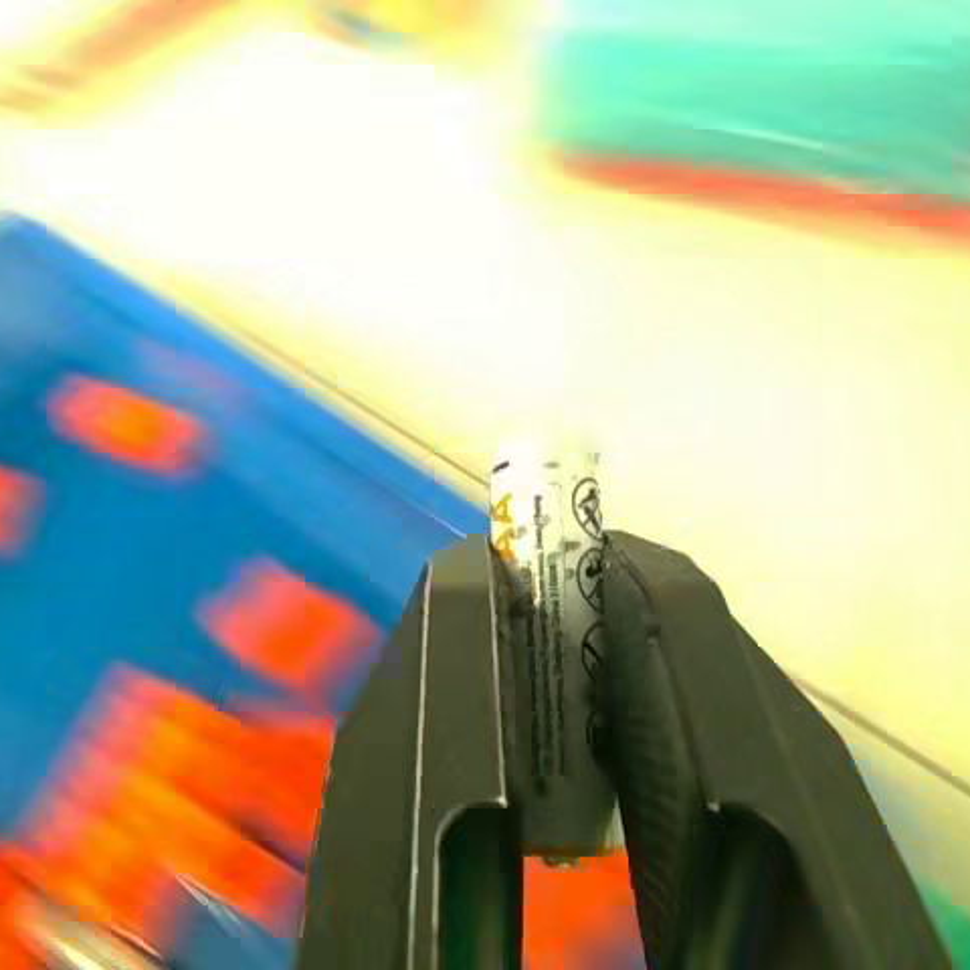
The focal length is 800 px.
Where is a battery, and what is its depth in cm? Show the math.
Position in the image: (544, 490)
Endpoints: (541, 444), (566, 860)
Apparent span = √((566 − 541)² + (860 − 444)²) = 417 px
Real span ≈ 4.4 cm
Depth = focal length × real span ÷ apparent span = 800 × 4.4 ÷ 417 = 8.4 cm
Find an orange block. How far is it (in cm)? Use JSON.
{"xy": [118, 423], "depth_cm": 29.0}
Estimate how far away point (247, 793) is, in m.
0.200
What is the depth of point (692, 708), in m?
0.063
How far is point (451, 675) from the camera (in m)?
0.067
